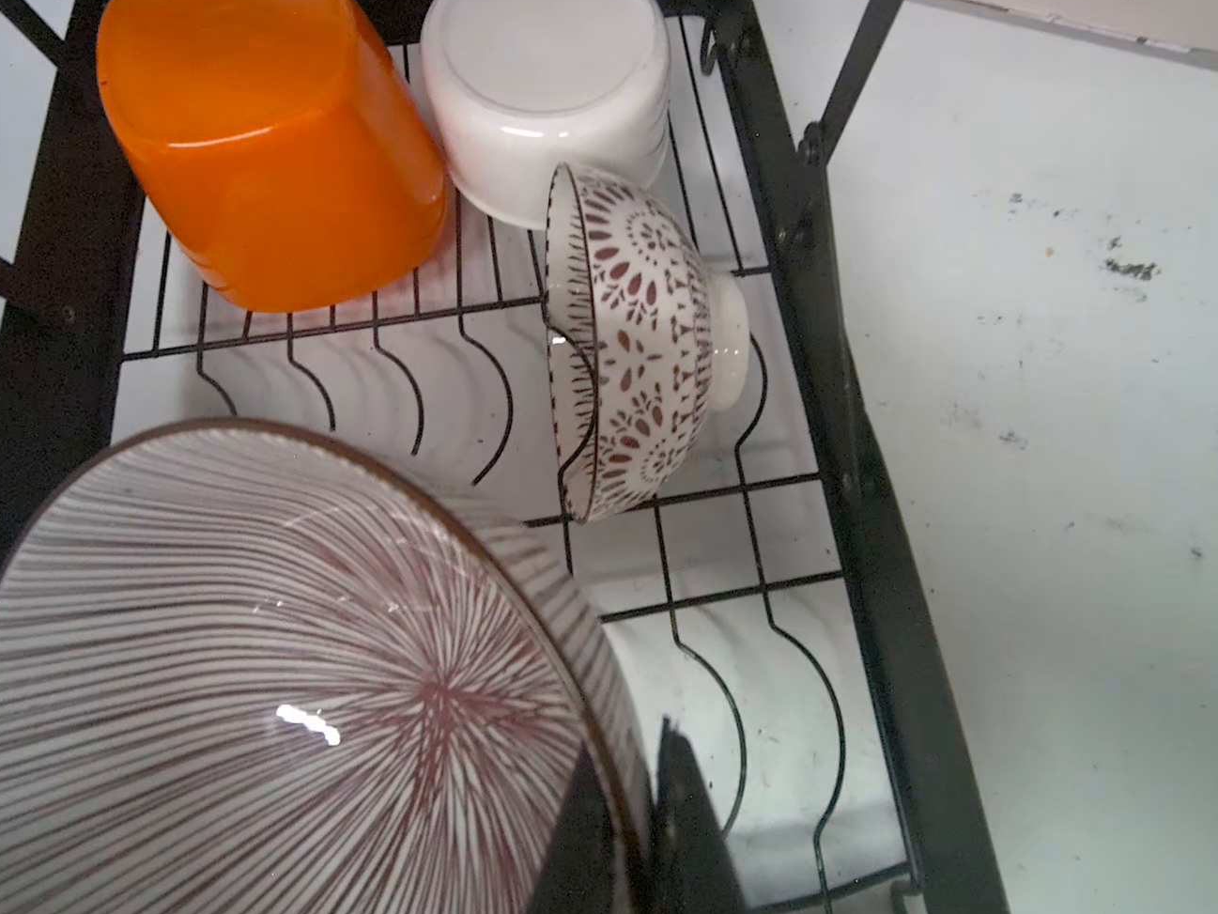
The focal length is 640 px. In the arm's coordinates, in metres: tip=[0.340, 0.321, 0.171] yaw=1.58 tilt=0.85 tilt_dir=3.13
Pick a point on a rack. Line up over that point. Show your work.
Rack: pixel (875, 535)
Spot straight below the gripper: (620, 715)
Gap right in the image ≈ 0.086 m
Gap up in the image ≈ 0.053 m
Image right, in the arm's axes = (cos(yaw), sin(yaw)) = (cos(1.58), sin(1.58)) = (-0.009, 1.000)
Image up, in the arm's axes = (-sin(yaw), cos(yaw)) = (-1.000, -0.009)
Move = gap right × image right + gap up × image up = 0.086 × (-0.009, 1.000) + 0.053 × (-1.000, -0.009) = (-0.054, 0.086) m
Target = tip + move = (0.340, 0.321) + (-0.054, 0.086) = (0.286, 0.407) m
Length of the move = √((-0.054)² + 0.086²) = 0.102 m
Lined up before the move (within 0.02 m)? 0.102 ≥ 0.02, so no
